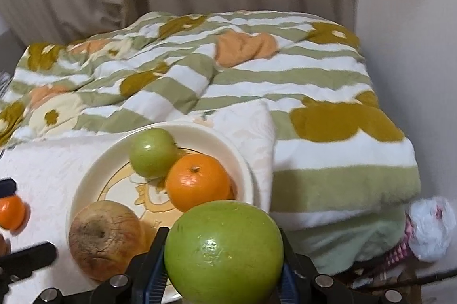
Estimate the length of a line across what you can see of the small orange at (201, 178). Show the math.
Physical size ≈ 5.6 cm
Edge pixels: (165, 188), (226, 172)
Size in the image = sqrt((226 - 165)^2 + (188 - 172)^2) = 63 px
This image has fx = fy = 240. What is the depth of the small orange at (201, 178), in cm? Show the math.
Distance from the camera = focal length * physical size / size in the image = 240 * 5.6 / 63 = 21.3 cm
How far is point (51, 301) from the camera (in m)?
0.06
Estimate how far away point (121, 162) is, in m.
0.28
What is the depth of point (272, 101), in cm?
51.5
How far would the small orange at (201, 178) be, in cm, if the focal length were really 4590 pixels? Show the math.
Distance from the camera = focal length * physical size / size in the image = 4590 * 5.6 / 63 = 408.0 cm
